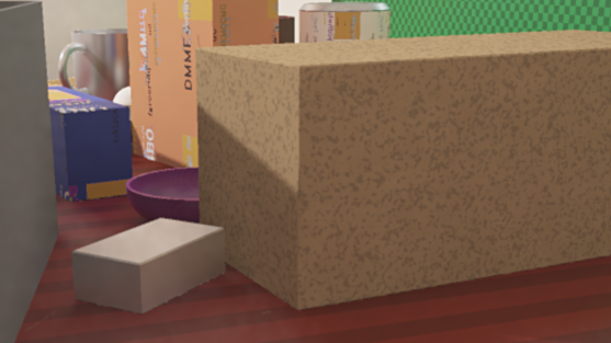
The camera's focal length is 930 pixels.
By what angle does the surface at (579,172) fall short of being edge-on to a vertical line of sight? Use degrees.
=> 0
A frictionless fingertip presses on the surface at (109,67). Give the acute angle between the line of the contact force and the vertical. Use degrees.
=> 89
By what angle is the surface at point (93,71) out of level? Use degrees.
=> 89
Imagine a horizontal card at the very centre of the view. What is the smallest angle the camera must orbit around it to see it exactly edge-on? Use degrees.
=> 12
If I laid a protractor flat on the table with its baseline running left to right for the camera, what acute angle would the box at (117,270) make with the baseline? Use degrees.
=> 62
